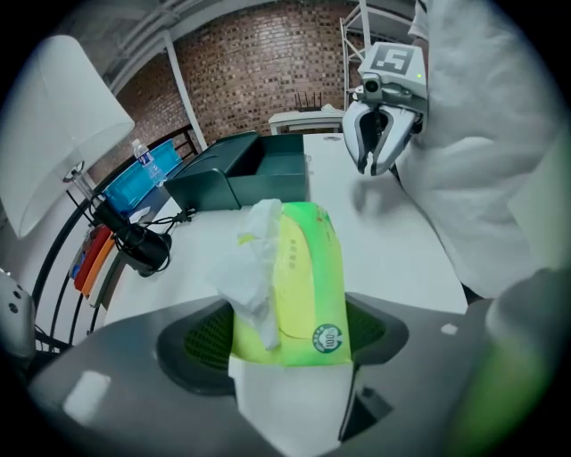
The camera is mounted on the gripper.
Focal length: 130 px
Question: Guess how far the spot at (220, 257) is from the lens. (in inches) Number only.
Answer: 7.1

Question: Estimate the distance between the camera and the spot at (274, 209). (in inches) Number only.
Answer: 4.9

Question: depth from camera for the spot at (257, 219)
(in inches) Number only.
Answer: 4.6

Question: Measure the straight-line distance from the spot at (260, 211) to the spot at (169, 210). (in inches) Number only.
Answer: 13.5

